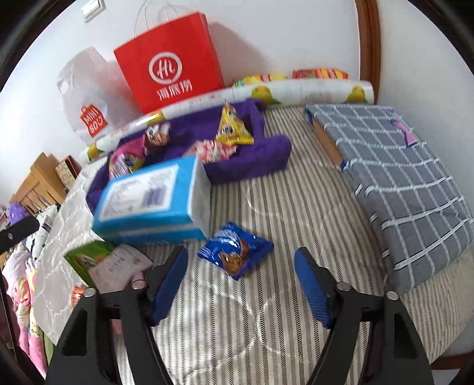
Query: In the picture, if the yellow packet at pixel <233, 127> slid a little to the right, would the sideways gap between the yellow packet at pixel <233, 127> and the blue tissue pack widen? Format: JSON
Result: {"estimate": "yes"}
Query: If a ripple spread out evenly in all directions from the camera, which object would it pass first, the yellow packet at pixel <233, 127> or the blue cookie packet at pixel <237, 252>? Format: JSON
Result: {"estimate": "the blue cookie packet"}
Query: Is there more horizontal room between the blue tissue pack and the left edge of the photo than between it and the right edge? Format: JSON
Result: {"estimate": "no"}
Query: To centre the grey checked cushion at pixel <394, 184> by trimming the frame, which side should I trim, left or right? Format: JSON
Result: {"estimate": "left"}
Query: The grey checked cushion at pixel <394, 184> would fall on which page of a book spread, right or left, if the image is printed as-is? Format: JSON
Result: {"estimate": "right"}
